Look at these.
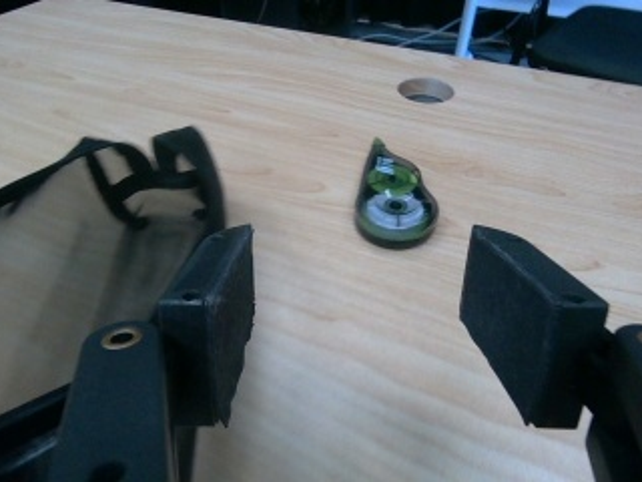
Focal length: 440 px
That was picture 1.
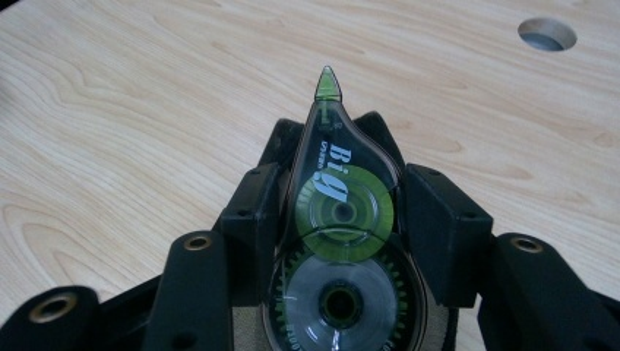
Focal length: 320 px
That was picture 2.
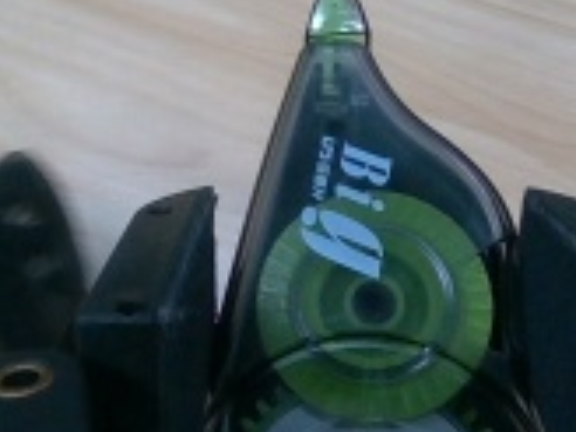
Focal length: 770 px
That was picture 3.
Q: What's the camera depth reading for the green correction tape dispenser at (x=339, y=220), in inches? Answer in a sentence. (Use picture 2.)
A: The green correction tape dispenser at (x=339, y=220) has a depth from the camera of 3.3 inches.
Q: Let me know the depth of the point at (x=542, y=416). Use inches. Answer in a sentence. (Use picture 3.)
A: The z-distance from the camera to the point at (x=542, y=416) is 3.5 inches.
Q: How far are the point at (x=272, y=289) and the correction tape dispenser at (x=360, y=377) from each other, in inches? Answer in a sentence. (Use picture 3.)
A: A string stretched from the point at (x=272, y=289) to the correction tape dispenser at (x=360, y=377) would measure 0.6 inches.
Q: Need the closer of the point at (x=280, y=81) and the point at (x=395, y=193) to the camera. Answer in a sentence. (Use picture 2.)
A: Measured from the camera, the closer of the point at (x=280, y=81) and the point at (x=395, y=193) is the point at (x=395, y=193).
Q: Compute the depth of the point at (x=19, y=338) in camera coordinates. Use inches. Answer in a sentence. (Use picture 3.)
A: Relative to the camera, the point at (x=19, y=338) sits at a depth of 6.0 inches.
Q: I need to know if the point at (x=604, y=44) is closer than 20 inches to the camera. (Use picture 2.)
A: yes
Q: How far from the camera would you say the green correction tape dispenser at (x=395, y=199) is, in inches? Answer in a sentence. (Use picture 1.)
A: The green correction tape dispenser at (x=395, y=199) is at a depth of 10.2 inches.
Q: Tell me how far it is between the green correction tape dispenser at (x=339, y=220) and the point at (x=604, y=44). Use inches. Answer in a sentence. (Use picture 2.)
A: The estimated distance from the point at (x=604, y=44) to the green correction tape dispenser at (x=339, y=220) is 14.0 inches.
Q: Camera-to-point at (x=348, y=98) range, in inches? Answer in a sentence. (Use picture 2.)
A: The point at (x=348, y=98) appears at a camera distance of 10.8 inches.
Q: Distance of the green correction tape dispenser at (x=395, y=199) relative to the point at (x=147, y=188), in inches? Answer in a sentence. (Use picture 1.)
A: The real-world distance between the point at (x=147, y=188) and the green correction tape dispenser at (x=395, y=199) is approximately 5.8 inches.
